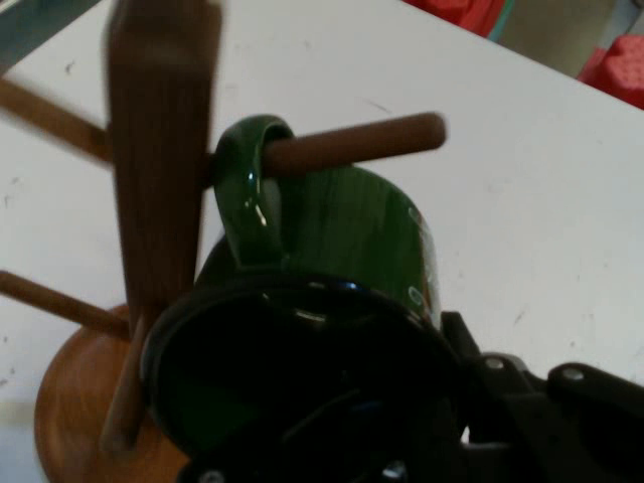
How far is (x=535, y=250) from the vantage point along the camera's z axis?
51.2 centimetres

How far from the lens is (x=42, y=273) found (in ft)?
1.441

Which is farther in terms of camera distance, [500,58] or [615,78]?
[615,78]

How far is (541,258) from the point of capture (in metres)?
0.508

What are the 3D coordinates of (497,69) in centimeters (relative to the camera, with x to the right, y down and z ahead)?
(18.1, -17.8, 63.6)

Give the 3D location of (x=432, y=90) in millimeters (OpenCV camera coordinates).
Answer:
(109, -150, 606)

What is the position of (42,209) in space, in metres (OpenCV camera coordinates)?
(-0.213, -0.024, 0.468)

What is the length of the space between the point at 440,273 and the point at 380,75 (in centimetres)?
22.8

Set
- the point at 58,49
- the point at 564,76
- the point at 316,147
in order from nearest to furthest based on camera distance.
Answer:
the point at 316,147 → the point at 58,49 → the point at 564,76

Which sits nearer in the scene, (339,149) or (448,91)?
(339,149)

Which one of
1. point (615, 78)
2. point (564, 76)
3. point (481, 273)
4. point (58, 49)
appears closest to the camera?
point (481, 273)

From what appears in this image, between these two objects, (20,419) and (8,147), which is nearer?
(20,419)

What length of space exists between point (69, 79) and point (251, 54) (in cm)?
16.8

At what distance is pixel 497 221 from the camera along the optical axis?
0.524 metres

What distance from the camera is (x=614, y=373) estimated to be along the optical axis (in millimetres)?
457

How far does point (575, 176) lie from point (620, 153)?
0.215 ft

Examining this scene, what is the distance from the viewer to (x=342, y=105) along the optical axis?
0.578 meters

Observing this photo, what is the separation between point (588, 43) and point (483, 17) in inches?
36.43

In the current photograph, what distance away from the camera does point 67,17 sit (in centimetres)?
60.7

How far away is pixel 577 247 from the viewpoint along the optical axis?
0.520 meters

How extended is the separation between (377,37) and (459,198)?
0.704 feet

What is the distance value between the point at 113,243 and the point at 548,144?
405mm

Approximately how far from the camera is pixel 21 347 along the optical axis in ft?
1.338
